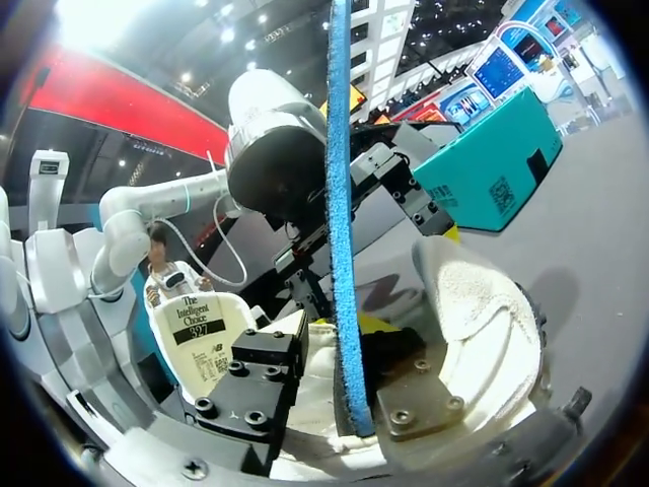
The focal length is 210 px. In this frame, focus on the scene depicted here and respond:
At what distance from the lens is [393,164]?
0.130m

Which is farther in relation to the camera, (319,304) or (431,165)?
(431,165)

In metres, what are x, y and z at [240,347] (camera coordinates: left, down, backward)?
(0.034, 0.044, -0.070)

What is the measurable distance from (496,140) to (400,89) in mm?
7768

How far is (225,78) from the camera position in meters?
3.949

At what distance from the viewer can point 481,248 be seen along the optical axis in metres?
0.251

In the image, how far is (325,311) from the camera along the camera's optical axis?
6.25 inches

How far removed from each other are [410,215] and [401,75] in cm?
809.2

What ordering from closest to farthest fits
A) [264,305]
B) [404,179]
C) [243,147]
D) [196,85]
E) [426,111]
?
1. [243,147]
2. [404,179]
3. [264,305]
4. [196,85]
5. [426,111]

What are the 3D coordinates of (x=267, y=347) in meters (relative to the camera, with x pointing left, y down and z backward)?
(0.024, 0.043, -0.071)

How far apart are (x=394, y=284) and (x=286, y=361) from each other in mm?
334

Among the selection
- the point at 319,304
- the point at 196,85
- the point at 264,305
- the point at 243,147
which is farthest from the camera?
the point at 196,85

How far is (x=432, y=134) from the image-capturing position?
235.9cm

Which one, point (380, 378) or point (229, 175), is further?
point (229, 175)

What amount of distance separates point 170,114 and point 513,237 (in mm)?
6026

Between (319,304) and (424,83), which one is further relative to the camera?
(424,83)

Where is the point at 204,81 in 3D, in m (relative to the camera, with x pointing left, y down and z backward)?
(3.122, -3.800, -3.687)

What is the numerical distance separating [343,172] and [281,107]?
0.517 ft

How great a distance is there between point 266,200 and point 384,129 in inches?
105.17

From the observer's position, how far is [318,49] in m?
4.291

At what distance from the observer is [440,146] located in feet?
7.745

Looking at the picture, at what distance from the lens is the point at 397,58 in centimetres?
516.4

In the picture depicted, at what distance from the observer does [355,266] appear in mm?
729
